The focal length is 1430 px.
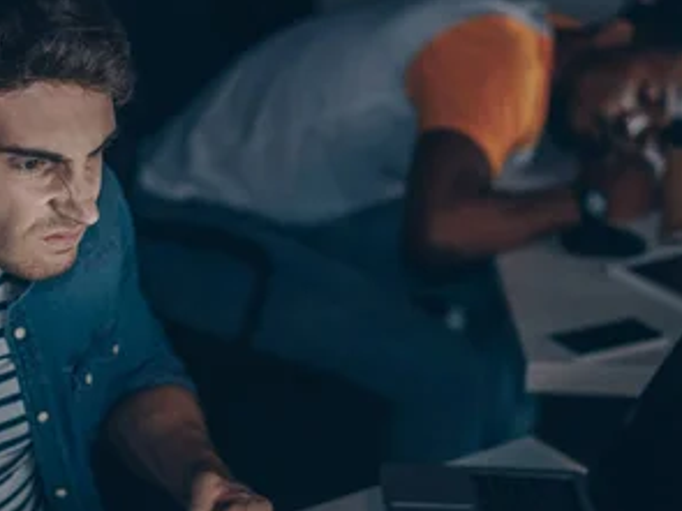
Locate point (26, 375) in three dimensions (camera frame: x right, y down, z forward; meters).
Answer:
(-0.37, 0.14, 1.66)

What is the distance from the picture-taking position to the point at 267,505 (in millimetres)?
1491

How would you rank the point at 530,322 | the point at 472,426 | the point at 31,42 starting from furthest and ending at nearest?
the point at 472,426 > the point at 530,322 > the point at 31,42

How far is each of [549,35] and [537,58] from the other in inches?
3.4

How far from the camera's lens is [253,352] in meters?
2.61

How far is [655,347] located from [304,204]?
2.91ft

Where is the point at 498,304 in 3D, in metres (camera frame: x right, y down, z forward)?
(0.29, 0.09, 2.73)

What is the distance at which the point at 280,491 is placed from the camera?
9.00 feet

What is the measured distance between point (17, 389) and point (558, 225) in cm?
110

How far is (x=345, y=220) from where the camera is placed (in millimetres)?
2761

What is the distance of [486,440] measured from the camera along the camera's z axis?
2637 mm

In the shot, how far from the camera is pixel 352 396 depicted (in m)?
2.67

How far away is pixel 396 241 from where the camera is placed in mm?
2741

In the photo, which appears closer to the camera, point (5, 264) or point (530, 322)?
point (5, 264)

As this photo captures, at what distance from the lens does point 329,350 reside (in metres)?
2.57

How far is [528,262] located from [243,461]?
2.38 feet

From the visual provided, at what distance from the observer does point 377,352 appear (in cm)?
257

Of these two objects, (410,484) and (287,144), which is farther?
(287,144)

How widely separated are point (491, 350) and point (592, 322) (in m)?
0.61

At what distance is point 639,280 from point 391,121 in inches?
22.8

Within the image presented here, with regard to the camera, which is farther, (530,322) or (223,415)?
(223,415)

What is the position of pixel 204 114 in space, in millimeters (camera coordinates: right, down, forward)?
(-267, -276, 2789)

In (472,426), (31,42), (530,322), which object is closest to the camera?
(31,42)
